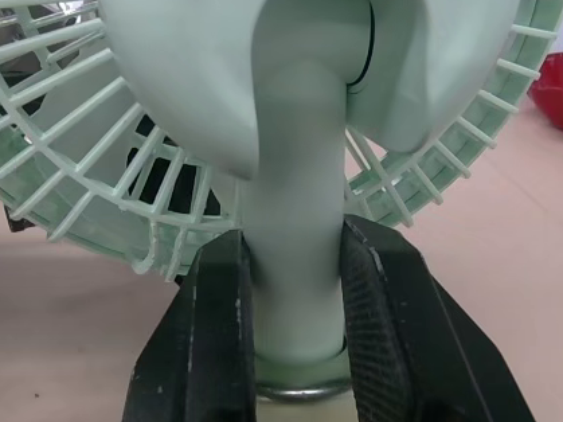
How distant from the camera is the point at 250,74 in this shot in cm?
5.9

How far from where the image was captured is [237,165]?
0.065 metres

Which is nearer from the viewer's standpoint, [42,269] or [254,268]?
[254,268]

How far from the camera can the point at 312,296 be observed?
0.095 meters

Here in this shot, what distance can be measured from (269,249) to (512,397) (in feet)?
0.137

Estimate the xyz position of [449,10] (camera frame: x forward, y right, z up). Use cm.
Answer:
(6.3, 2.0, 2.4)

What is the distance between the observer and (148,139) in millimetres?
100

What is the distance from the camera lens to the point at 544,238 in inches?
13.32

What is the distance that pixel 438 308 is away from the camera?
70 millimetres

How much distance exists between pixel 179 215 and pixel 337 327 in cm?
3.7

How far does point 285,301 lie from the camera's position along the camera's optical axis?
94 millimetres

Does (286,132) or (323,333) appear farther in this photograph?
(323,333)

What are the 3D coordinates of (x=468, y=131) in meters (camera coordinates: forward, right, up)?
(0.115, 0.040, 0.017)

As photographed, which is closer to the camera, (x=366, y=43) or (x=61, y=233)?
(x=366, y=43)

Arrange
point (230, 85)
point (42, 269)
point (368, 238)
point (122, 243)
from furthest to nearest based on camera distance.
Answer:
point (42, 269)
point (122, 243)
point (368, 238)
point (230, 85)

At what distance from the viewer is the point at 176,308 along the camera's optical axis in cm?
7.2

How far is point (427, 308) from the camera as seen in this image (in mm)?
69

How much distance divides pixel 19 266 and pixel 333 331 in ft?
0.793

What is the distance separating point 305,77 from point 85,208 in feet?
0.164

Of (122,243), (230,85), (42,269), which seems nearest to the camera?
(230,85)

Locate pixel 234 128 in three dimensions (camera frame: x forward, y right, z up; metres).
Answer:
(0.061, -0.005, 0.010)

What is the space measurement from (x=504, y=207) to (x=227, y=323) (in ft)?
1.124
